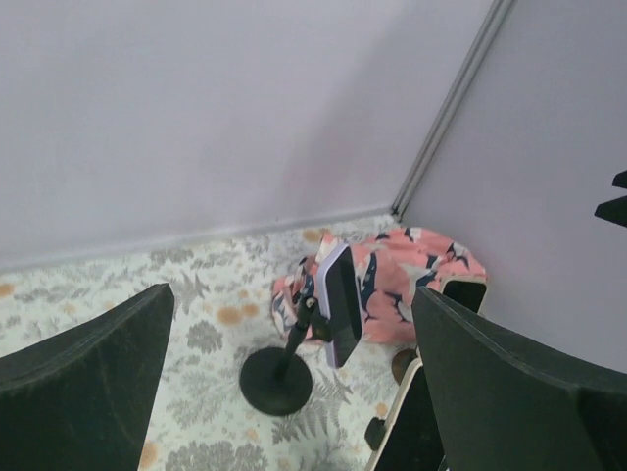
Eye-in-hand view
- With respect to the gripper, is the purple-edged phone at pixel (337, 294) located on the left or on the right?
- Right.
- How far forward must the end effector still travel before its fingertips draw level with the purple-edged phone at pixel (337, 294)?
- 184 mm.
